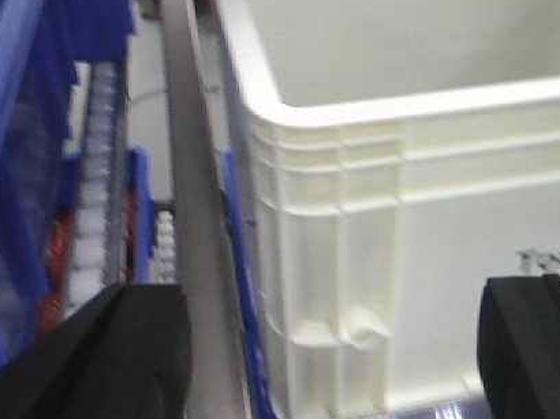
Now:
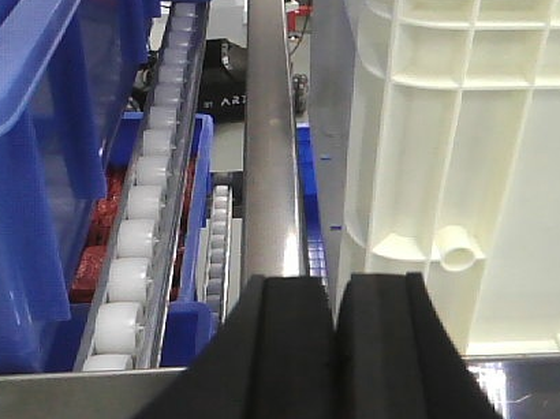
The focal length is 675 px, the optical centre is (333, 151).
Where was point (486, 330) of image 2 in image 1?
[403, 380]
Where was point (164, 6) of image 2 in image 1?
[81, 63]
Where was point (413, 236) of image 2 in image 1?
[325, 321]
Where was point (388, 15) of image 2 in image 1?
[271, 164]
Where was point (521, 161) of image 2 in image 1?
[403, 252]
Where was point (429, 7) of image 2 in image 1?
[305, 156]
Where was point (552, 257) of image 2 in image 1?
[444, 316]
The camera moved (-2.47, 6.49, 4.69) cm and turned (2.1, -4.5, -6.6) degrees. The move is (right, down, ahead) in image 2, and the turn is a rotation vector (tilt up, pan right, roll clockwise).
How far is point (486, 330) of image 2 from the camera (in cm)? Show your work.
In image 1: (403, 380)
Lens distortion: small
Without the rotation = (403, 380) rotated by (-2.1, 4.5, 6.6) degrees = (429, 420)
Parallax in y = 420 − 330 = 90 px
Pixels from centre = 420 − 151 = 269 px
Depth = (focal length × move down − pixels from centre × move ahead) / parallax = (675 × 6.49 − 269 × 4.69) / 90 = (4380.75 − 1261.61) / 90 = 3119.14 / 90 = 34.7 cm
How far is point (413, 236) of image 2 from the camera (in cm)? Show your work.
In image 1: (325, 321)
Lens distortion: small
Without the rotation = (325, 321) rotated by (-2.1, 4.5, 6.6) degrees = (357, 349)
Parallax in y = 349 − 236 = 113 px
Pixels from centre = 349 − 151 = 198 px
Depth = (focal length × move down − pixels from centre × move ahead) / parallax = (675 × 6.49 − 198 × 4.69) / 113 = (4380.75 − 928.62) / 113 = 3452.13 / 113 = 30.5 cm
